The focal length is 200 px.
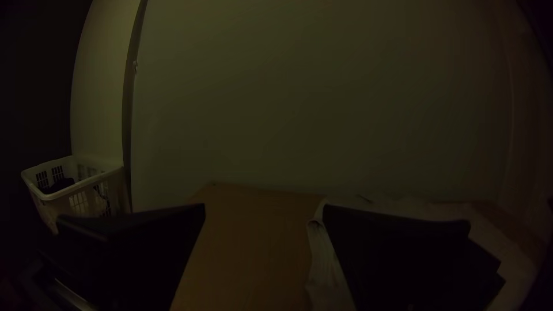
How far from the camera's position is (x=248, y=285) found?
0.713 feet

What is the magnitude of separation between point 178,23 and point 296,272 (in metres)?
0.809

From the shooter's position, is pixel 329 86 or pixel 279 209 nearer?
pixel 279 209

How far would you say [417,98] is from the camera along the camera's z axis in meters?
0.484

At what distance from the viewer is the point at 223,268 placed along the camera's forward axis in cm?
24.5

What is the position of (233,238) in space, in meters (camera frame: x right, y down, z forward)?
(-0.053, 0.139, 0.322)

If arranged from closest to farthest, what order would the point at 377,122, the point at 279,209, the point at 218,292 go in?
the point at 218,292 < the point at 279,209 < the point at 377,122

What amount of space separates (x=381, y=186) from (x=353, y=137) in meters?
0.187

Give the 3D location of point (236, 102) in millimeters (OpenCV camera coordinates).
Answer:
(-83, -165, 579)

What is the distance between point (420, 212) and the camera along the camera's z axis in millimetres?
418

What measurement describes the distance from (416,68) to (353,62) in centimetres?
24.0

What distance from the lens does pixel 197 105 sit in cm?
59.9

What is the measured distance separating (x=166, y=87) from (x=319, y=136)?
53.8cm

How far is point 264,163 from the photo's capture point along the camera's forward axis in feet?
1.968

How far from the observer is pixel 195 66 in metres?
0.577

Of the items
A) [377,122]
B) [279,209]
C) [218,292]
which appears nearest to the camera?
[218,292]

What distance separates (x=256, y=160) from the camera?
602mm

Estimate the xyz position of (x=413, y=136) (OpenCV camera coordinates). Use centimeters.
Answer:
(48.3, -6.8, 51.0)

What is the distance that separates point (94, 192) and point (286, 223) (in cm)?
69.1

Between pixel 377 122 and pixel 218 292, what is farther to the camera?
pixel 377 122

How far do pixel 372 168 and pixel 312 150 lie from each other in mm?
204

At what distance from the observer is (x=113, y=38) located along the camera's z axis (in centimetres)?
61.1
